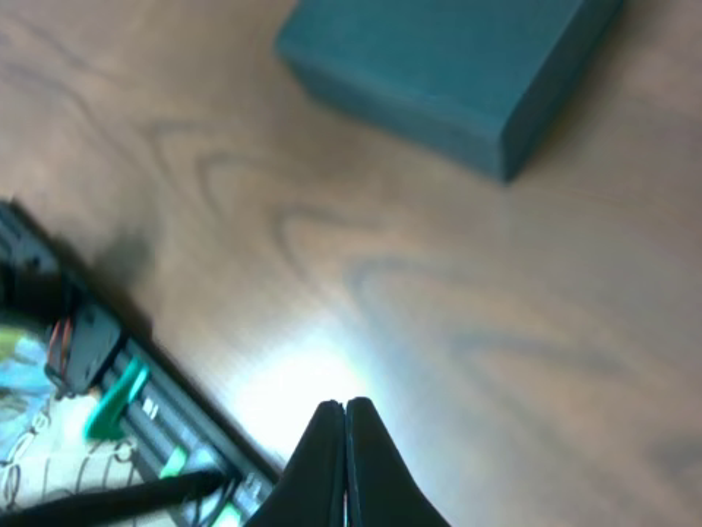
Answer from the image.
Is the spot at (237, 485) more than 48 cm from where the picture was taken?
no
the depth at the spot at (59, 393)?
approx. 41.7 cm
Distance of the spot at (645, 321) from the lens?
approx. 30.5 cm
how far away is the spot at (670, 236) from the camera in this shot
approx. 31.3 cm
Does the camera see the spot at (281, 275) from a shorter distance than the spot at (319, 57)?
no
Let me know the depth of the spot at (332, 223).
approx. 40.5 cm
